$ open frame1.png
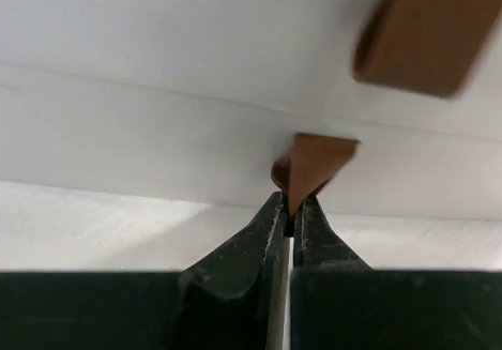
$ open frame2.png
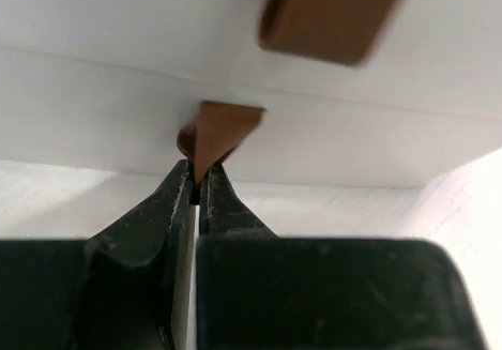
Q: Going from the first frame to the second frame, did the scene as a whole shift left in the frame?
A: yes
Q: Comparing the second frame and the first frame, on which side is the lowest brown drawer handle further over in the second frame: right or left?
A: left
